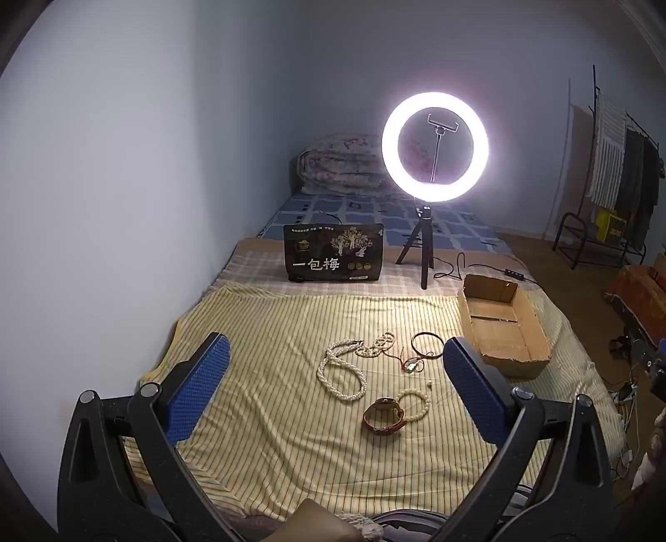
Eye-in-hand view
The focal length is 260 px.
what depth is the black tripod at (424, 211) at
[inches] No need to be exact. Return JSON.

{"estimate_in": 24}

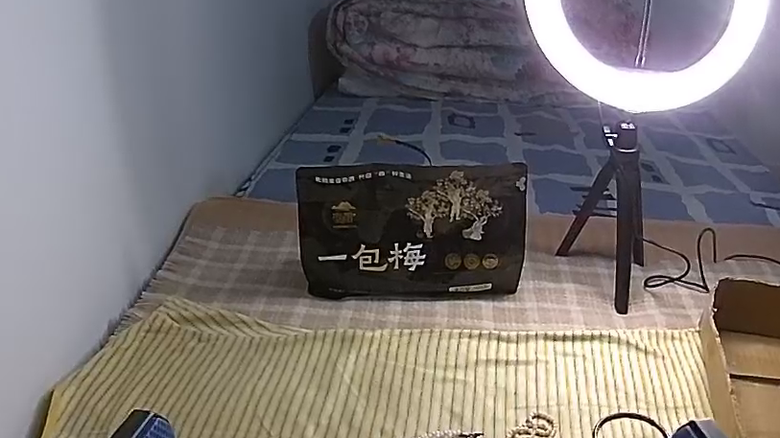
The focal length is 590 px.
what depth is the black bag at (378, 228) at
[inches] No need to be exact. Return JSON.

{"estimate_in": 24}

